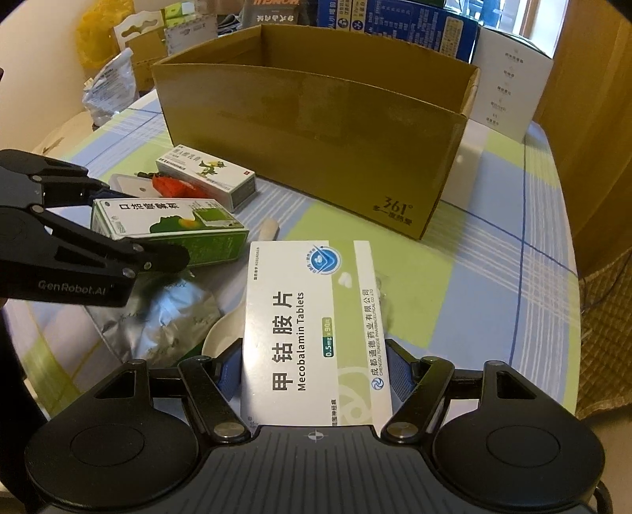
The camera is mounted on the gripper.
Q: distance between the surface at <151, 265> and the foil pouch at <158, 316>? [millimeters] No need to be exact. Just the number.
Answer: 31
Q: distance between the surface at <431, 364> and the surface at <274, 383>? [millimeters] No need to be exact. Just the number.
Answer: 64
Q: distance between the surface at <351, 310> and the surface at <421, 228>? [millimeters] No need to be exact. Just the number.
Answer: 151
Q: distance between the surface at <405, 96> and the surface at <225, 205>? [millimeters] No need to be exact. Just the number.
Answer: 191
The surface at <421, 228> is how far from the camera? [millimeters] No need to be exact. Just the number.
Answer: 250
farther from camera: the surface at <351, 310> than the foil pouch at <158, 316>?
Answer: No
